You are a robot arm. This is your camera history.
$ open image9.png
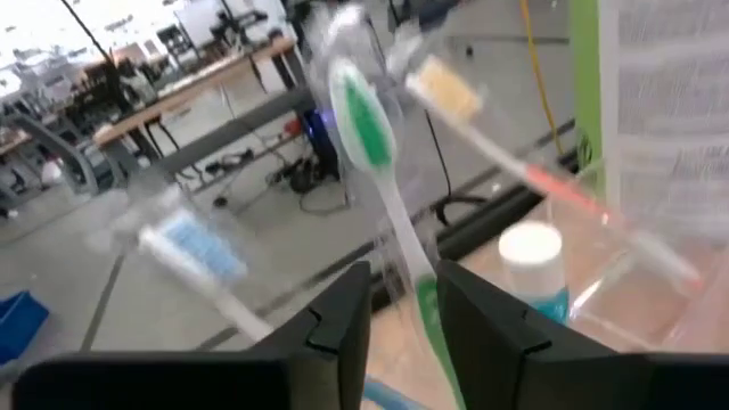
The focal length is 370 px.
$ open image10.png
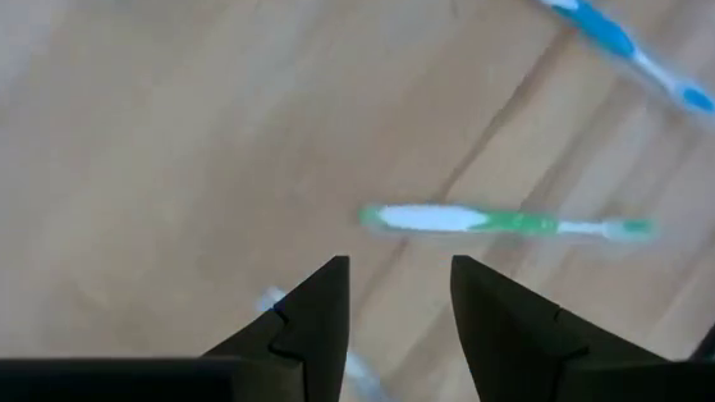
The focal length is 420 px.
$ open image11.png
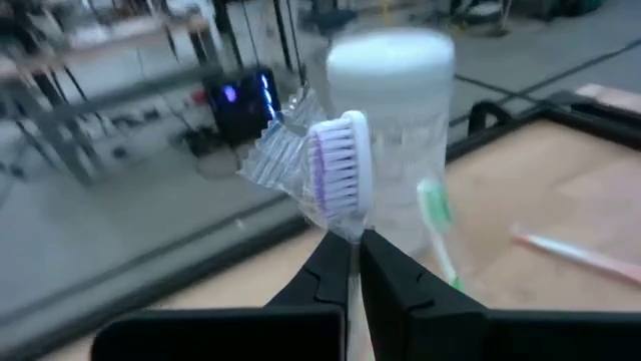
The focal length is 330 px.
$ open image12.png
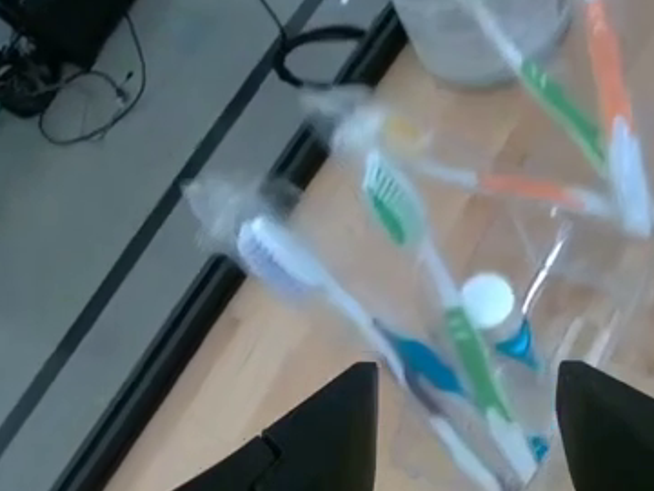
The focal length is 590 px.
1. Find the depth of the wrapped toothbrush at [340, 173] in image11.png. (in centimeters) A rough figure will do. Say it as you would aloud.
nine centimetres
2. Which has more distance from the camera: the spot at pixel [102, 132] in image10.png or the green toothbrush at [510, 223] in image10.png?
the green toothbrush at [510, 223] in image10.png
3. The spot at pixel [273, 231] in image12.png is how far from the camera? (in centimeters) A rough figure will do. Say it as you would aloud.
twenty centimetres
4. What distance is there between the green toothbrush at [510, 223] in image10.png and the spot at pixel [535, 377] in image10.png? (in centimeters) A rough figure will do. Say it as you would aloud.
nineteen centimetres
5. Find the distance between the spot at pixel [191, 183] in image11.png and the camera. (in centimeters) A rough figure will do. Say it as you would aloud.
two hundred fifteen centimetres
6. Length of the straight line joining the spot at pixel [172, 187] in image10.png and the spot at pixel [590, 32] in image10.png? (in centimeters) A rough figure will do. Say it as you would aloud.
twenty-four centimetres
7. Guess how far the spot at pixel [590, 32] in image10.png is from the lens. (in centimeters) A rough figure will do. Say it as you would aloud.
twenty-three centimetres
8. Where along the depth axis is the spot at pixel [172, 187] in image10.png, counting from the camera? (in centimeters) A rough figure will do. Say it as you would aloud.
twenty centimetres
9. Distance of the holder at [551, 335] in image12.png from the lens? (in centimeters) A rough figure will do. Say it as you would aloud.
twenty-nine centimetres
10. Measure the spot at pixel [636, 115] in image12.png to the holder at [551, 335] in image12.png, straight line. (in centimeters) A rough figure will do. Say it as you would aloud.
fourteen centimetres
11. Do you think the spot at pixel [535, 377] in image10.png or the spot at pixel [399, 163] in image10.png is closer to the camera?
the spot at pixel [535, 377] in image10.png
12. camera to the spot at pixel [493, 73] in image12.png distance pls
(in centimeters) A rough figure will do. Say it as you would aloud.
thirty-six centimetres
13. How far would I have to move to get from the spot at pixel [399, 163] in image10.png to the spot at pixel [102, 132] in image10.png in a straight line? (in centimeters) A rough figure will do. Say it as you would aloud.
fourteen centimetres
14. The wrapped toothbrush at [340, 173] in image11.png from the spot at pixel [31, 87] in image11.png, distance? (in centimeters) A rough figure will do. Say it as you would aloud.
three hundred four centimetres
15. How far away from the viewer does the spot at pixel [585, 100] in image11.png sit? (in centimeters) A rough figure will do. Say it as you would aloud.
fifty-four centimetres
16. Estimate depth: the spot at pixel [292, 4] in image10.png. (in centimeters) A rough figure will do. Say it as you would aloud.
twenty centimetres
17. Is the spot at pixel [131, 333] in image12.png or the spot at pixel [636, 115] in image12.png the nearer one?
the spot at pixel [636, 115] in image12.png
